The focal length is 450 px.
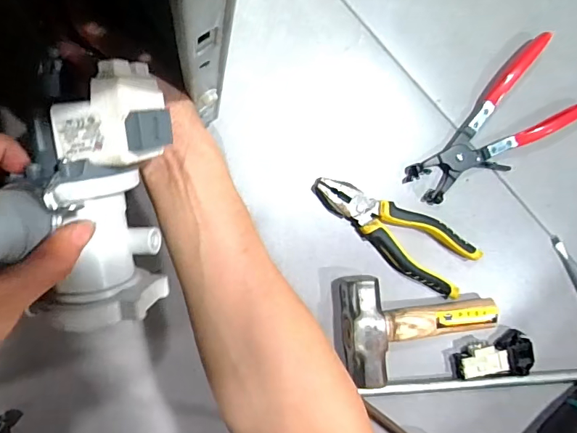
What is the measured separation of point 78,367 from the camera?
0.435 metres

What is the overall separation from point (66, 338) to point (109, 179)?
251mm

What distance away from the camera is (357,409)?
289 millimetres

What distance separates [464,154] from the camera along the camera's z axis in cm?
49.5

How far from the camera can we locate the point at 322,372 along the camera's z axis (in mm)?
290

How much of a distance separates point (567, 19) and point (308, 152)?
32.4cm

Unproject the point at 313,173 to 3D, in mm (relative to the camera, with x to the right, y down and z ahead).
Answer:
(26, -45, 474)

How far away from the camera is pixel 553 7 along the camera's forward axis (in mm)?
518

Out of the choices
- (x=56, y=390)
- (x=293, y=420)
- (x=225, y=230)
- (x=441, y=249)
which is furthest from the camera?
(x=441, y=249)

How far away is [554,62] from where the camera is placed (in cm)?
51.0

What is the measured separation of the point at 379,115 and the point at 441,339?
0.836 feet

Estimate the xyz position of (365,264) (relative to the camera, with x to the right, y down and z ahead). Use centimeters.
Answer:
(8.1, 5.1, 48.7)

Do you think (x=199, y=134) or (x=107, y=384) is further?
(x=107, y=384)

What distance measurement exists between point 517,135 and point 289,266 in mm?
287

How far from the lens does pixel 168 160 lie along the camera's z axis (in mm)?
311

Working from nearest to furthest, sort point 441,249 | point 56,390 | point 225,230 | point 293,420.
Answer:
1. point 293,420
2. point 225,230
3. point 56,390
4. point 441,249

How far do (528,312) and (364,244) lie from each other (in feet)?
0.680

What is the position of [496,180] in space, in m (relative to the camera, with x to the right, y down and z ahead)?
(0.225, -0.039, 0.505)

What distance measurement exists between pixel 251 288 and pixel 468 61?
0.372 m

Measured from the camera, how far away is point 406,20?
0.494 meters

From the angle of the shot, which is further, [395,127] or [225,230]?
[395,127]

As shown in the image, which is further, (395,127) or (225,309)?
(395,127)

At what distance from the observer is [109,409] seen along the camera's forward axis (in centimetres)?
44.4
